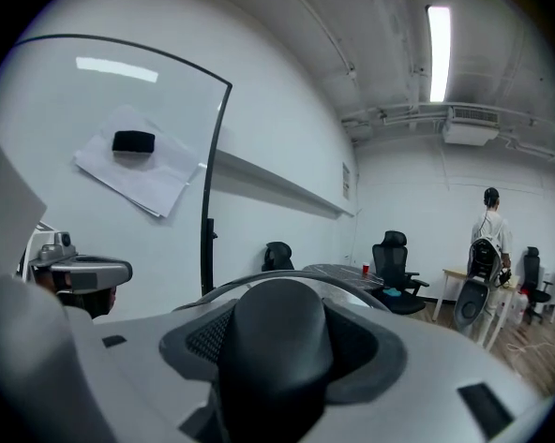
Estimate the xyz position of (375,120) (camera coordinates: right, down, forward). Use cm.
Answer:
(163.5, -175.7, 184.2)

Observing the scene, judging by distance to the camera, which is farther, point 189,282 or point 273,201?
point 273,201

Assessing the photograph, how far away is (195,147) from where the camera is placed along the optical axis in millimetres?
386

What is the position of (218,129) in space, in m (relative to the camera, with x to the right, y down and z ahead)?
(-0.208, -0.327, 0.441)

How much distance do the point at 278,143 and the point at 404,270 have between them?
1.948 metres

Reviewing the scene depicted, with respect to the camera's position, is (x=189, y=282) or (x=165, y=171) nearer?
(x=165, y=171)

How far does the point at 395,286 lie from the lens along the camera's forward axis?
1.280 meters

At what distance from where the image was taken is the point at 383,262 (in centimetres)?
139.5

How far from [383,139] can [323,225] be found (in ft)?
7.534

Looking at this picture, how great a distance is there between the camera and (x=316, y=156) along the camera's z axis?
1308mm

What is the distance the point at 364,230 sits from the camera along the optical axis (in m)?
2.380

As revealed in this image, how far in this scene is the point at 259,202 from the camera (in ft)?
3.263

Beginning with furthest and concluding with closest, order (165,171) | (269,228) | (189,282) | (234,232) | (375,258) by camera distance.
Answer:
(375,258)
(269,228)
(234,232)
(189,282)
(165,171)

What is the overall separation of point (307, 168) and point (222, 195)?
74.5cm

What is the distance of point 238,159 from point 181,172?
1.267 ft

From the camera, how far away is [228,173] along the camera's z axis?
2.656ft

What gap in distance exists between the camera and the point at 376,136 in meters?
2.221

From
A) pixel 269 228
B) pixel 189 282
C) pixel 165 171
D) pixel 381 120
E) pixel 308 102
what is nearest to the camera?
pixel 165 171

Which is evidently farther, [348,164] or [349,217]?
[349,217]

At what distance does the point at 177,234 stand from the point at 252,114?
0.775 metres

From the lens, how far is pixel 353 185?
2.381 meters

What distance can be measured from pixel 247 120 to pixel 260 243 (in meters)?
0.789

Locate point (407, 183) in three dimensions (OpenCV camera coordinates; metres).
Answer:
(2.268, -0.719, 1.923)
